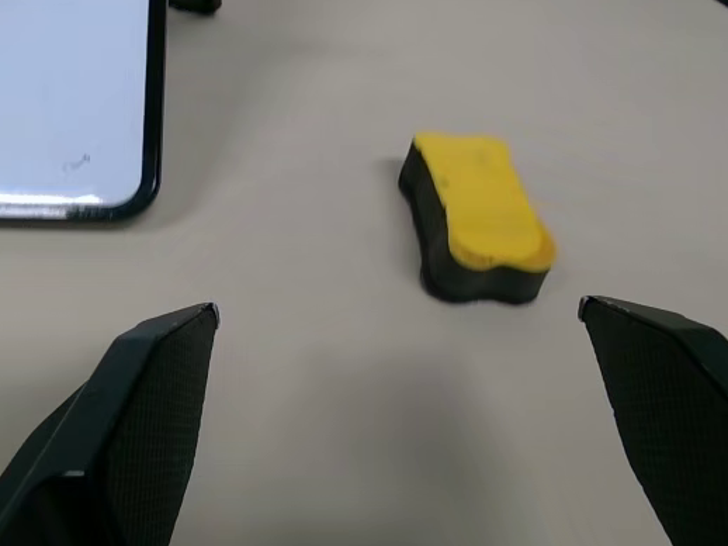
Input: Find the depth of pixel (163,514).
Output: around 7.4 cm
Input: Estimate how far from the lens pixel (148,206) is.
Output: around 16.6 cm
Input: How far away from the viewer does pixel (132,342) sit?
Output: around 7.4 cm
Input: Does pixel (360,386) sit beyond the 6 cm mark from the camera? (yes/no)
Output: yes
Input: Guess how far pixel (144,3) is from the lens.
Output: around 17.3 cm
